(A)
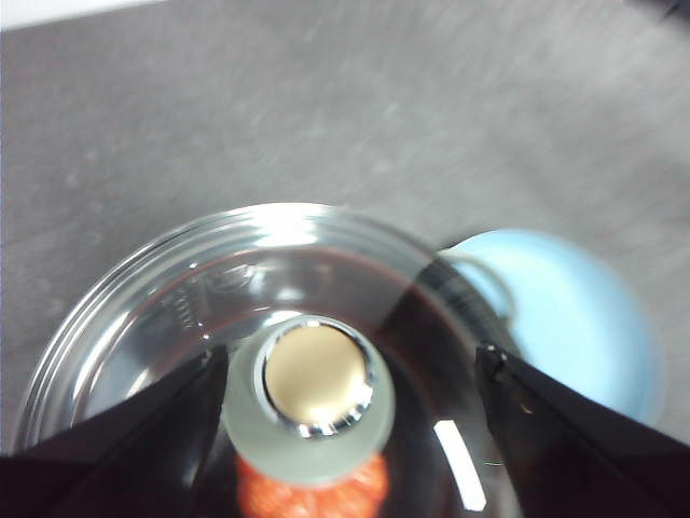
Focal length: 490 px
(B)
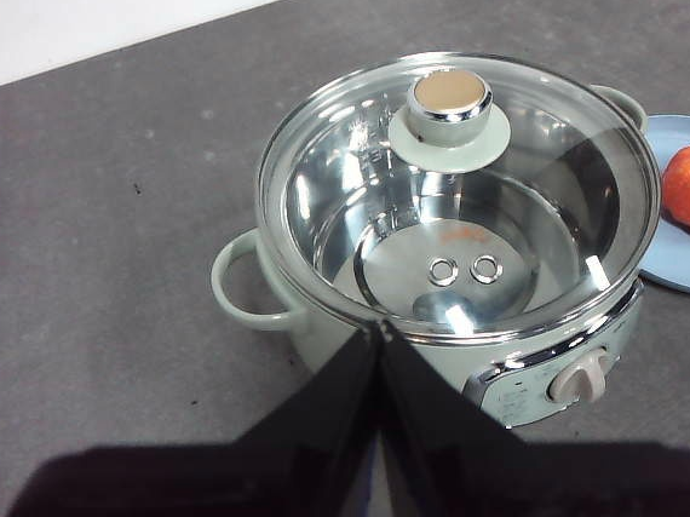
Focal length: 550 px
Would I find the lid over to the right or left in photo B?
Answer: Right.
